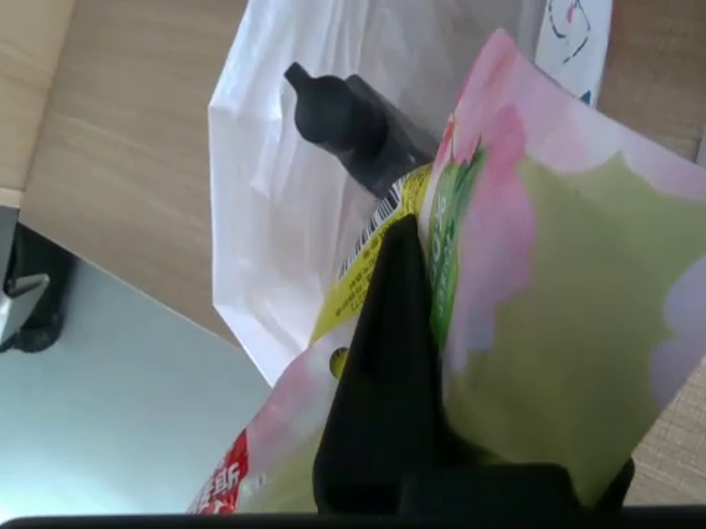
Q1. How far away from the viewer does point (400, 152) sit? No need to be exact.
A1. 0.23 metres

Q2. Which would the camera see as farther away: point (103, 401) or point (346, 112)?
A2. Point (103, 401)

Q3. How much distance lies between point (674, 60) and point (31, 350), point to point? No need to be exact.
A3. 1.81 metres

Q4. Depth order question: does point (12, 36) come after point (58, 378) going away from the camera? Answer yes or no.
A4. No

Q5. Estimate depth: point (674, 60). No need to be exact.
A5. 0.25 metres

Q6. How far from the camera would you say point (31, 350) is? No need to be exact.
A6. 1.58 metres

